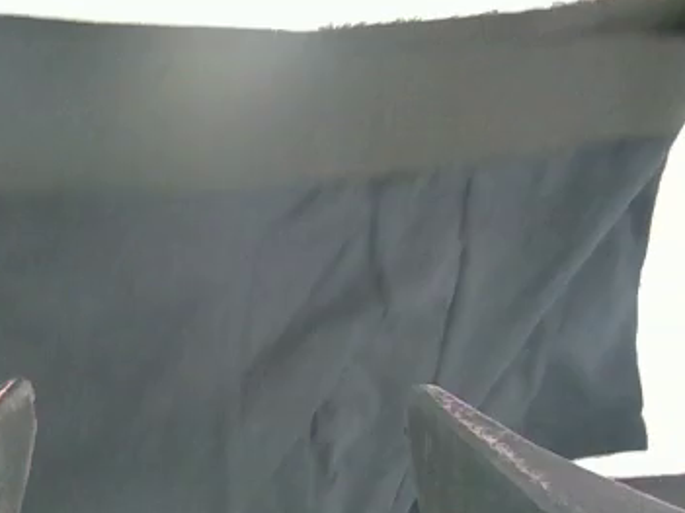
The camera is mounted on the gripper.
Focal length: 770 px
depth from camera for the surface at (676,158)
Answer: approximately 34.9 cm
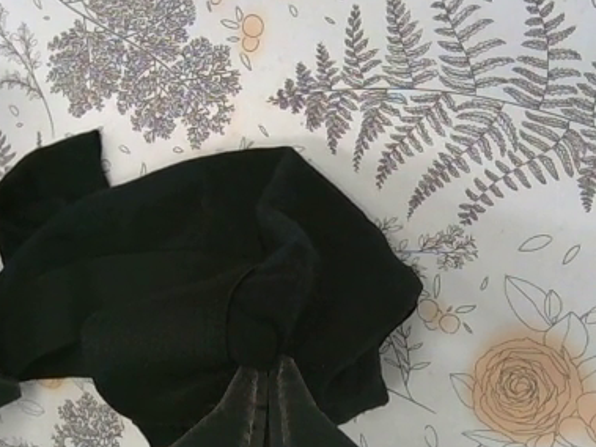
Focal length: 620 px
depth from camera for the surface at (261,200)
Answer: approximately 26.8 cm
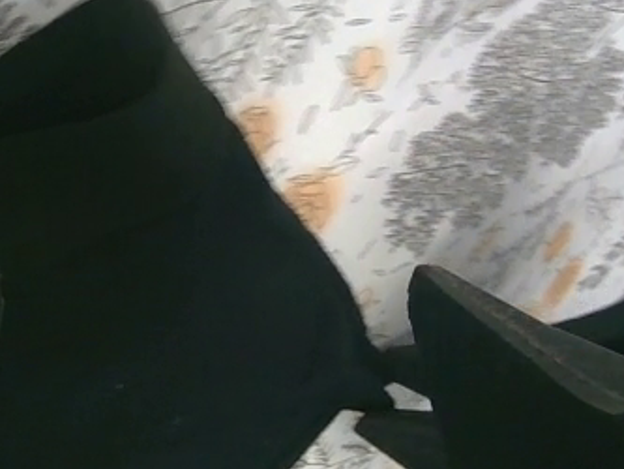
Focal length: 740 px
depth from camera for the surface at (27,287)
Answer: approximately 17.0 cm
